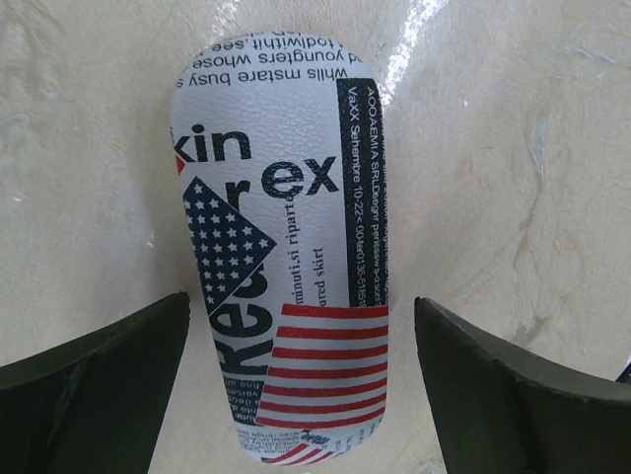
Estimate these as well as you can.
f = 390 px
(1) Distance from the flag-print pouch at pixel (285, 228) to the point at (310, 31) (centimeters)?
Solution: ~6.6 centimeters
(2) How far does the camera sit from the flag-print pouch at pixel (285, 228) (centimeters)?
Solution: 10.7 centimeters from the camera.
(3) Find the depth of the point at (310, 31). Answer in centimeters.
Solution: The depth is 12.3 centimeters.
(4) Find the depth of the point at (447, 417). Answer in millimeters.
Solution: 109 millimeters, roughly.
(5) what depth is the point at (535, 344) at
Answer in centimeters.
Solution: Around 18.8 centimeters.
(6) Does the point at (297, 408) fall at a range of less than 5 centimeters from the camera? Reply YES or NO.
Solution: NO
